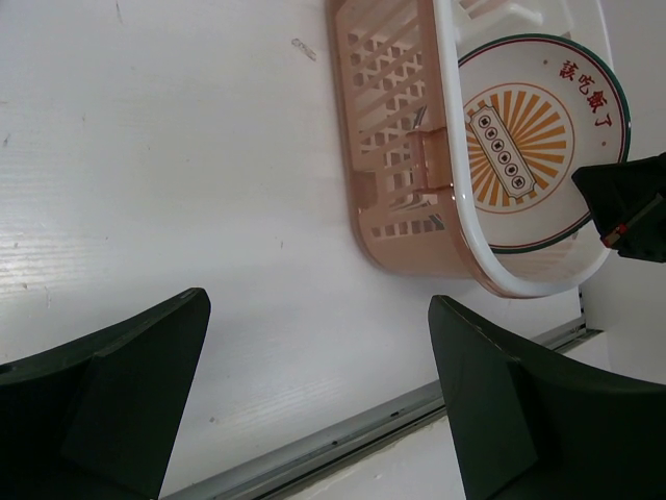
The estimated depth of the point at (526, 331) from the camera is 634 mm.
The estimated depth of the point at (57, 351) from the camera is 89 mm.
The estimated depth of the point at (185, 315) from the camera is 130 mm.
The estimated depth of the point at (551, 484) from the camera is 71 mm.
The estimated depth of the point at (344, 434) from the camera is 415 mm.
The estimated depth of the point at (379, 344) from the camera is 449 mm.
